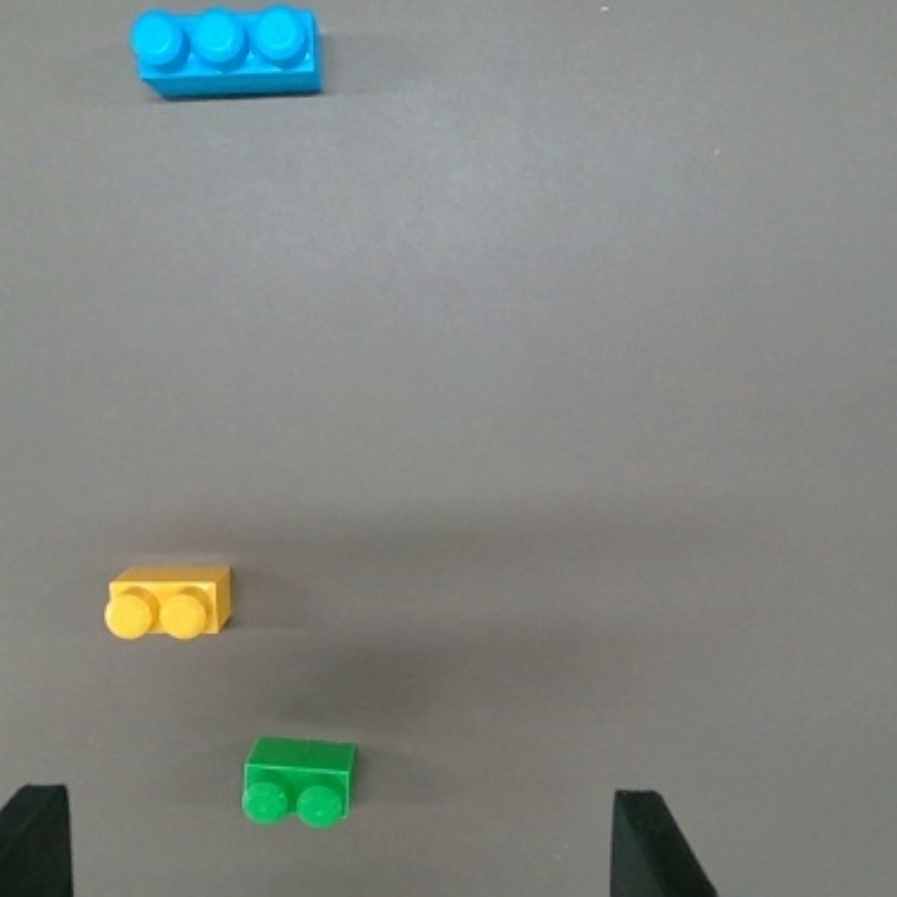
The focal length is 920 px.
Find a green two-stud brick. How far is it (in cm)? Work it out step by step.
Pixel: (300, 781)
Endpoints: (242, 778), (351, 787)
Apparent size = √((351 − 242)² + (787 − 778)²) = 109 px
Actual size ≈ 6.4 cm
Distance from the camera = focal length × actual size / apparent size = 920 × 6.4 / 109 = 54.0 cm
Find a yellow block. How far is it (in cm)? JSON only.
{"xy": [169, 601], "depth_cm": 51.6}
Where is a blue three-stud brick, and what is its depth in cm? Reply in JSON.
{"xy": [226, 51], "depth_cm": 47.2}
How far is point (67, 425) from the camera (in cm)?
55.3
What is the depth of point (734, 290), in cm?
53.3
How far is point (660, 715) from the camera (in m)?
0.571
